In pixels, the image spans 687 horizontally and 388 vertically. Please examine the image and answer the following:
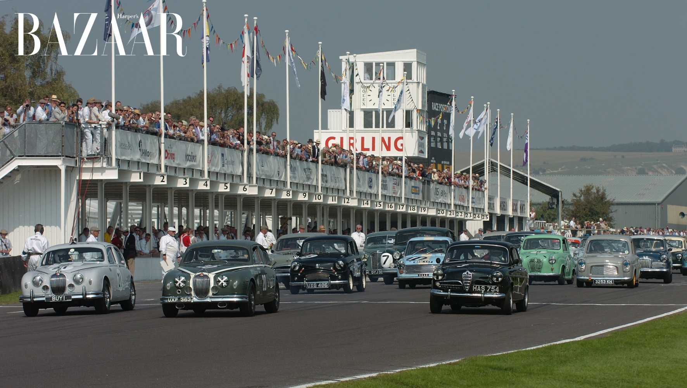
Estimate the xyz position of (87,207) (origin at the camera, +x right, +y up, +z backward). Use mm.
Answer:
(-14103, -738, -54375)

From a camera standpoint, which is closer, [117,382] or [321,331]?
[117,382]

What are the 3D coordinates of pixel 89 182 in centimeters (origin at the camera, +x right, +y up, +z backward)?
(-809, 35, -3138)

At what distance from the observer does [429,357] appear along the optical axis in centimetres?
1295

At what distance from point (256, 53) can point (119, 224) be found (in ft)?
30.0

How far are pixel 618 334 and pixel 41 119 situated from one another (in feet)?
63.9

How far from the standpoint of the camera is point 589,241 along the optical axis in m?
31.4

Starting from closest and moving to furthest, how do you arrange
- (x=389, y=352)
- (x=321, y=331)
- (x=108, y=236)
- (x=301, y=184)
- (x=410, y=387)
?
1. (x=410, y=387)
2. (x=389, y=352)
3. (x=321, y=331)
4. (x=108, y=236)
5. (x=301, y=184)

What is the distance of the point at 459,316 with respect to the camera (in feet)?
64.3

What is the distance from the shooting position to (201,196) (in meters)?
44.8

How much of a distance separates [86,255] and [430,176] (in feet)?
139

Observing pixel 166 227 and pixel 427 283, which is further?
pixel 166 227

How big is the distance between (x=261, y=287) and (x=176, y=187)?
54.1ft

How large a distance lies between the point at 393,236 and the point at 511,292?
16.1 meters

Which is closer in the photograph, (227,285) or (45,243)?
(227,285)

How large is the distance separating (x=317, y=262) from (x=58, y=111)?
898 centimetres

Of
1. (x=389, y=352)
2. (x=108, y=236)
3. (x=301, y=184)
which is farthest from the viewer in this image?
(x=301, y=184)

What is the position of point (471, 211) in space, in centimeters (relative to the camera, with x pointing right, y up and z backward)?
(879, -118, -6762)

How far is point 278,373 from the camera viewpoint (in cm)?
1138

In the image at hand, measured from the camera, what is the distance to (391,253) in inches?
1320

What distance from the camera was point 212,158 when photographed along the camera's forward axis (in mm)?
36844

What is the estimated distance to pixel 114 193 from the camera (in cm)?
3997

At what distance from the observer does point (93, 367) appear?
1198 centimetres
